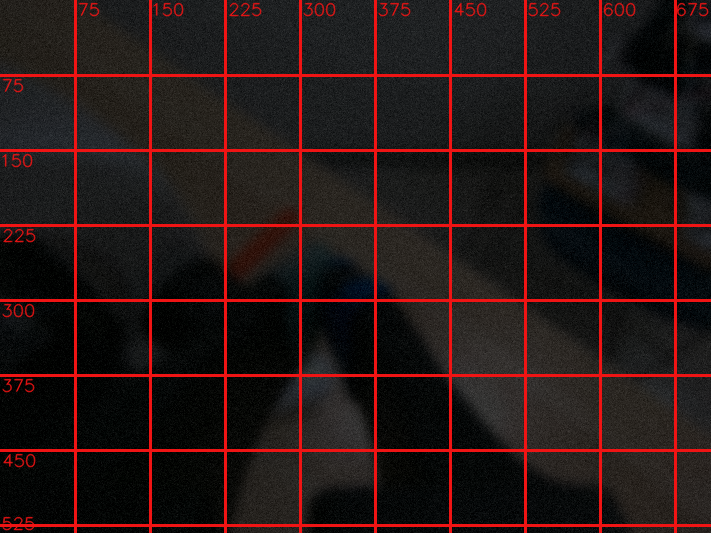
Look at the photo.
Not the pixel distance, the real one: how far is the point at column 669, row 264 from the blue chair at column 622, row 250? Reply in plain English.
Close to 10.9 cm.
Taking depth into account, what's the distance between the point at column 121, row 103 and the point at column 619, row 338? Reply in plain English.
140.4 cm or so.
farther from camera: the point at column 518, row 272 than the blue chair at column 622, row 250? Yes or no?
Yes
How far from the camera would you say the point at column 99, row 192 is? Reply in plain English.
Roughly 15.1 cm.
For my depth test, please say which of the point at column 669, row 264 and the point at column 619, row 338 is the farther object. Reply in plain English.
My answer is the point at column 619, row 338.
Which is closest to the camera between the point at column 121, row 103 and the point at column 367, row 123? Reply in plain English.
the point at column 121, row 103
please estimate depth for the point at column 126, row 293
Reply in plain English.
The camera is 20.2 cm from the point at column 126, row 293.
